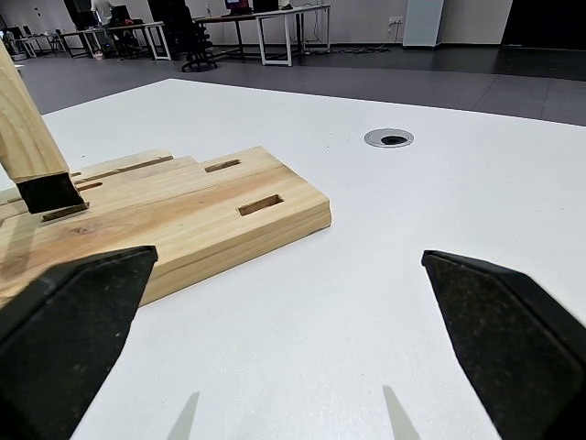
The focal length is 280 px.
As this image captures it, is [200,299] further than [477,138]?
No

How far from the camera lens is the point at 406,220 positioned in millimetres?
222

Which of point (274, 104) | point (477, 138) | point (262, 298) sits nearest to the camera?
point (262, 298)

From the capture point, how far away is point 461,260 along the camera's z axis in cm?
7.9

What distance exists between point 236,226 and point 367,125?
0.281 metres

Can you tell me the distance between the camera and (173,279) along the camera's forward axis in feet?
0.587

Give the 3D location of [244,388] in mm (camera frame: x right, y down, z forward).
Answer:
(-23, 74, 136)

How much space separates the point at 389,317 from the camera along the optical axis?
0.521 feet

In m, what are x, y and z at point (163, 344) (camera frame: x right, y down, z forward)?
(-0.072, 0.061, 0.157)

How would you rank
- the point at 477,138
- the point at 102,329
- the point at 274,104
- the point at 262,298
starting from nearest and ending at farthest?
the point at 102,329 < the point at 262,298 < the point at 477,138 < the point at 274,104

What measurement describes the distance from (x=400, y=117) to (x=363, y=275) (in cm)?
30.7

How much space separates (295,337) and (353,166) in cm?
20.7

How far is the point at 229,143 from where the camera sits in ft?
1.244

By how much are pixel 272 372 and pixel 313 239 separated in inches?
3.97

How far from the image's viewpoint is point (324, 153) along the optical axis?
329 millimetres

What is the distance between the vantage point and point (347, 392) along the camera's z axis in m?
0.132

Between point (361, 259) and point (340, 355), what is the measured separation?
0.229ft

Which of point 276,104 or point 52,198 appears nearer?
point 52,198

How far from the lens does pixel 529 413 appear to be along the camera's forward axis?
5.5 centimetres

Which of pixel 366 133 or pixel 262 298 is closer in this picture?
pixel 262 298

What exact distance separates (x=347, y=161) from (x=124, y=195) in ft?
0.735

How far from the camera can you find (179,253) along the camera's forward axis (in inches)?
7.00

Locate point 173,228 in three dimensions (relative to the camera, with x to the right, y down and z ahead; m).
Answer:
(-0.085, -0.005, 0.199)
